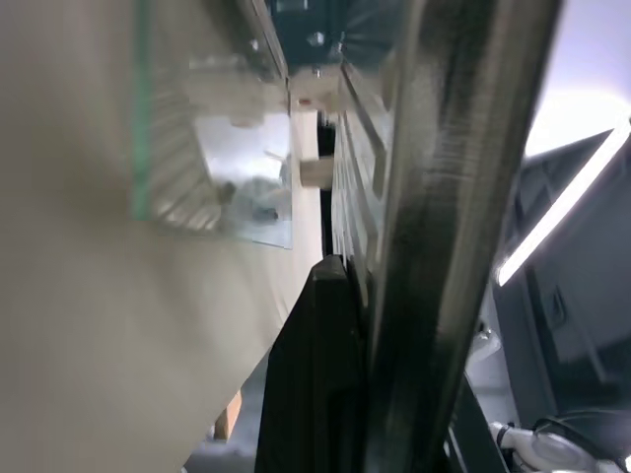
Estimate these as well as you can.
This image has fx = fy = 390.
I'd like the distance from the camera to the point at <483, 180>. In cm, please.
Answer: 4.7
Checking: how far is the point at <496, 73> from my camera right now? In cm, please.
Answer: 4.4
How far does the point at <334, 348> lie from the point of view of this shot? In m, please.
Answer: 0.060
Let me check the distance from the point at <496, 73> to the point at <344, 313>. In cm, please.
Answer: 4.1
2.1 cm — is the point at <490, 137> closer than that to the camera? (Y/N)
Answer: N
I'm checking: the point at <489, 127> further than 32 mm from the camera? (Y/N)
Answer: Y
